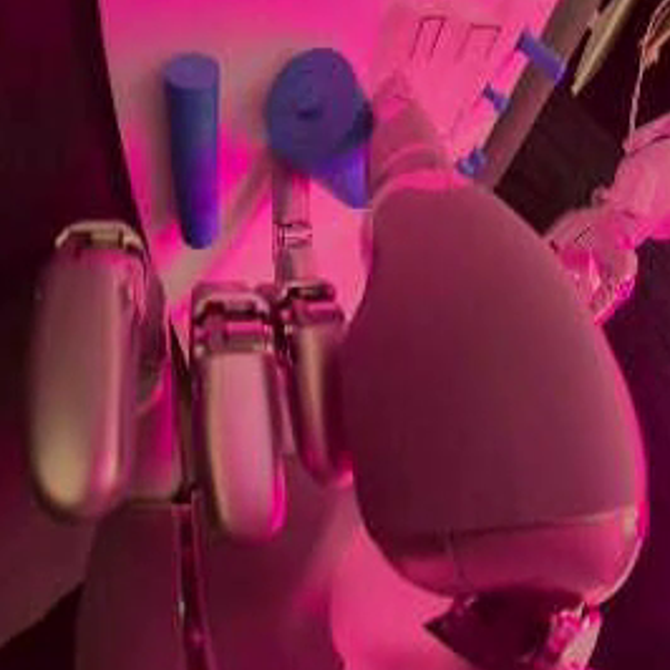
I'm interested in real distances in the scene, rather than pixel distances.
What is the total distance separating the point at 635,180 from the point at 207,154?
421 millimetres

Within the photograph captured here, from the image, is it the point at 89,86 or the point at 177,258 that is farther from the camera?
the point at 177,258

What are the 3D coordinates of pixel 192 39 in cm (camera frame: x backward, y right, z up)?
(-6.9, -3.9, 5.9)

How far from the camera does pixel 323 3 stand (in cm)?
8.7

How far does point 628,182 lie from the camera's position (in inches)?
10.67

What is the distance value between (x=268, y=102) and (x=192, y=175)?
0.126 feet

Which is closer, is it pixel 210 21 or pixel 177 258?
pixel 210 21

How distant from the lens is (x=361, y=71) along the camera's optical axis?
4.84 inches

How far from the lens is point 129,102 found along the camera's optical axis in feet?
0.23

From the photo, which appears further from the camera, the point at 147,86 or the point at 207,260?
the point at 207,260

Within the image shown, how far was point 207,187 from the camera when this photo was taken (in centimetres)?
8.9

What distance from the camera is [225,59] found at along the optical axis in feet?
0.26

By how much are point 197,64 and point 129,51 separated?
1.8cm

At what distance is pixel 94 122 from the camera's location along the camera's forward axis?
0.07m

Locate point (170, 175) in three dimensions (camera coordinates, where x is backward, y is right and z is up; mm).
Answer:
(-96, -54, 39)

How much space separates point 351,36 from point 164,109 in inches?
2.86

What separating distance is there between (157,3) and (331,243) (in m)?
0.17

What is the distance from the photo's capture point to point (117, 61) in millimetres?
60

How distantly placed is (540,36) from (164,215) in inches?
14.92

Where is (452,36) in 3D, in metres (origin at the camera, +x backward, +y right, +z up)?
(-0.121, 0.053, 0.107)

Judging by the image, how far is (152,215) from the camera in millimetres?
101
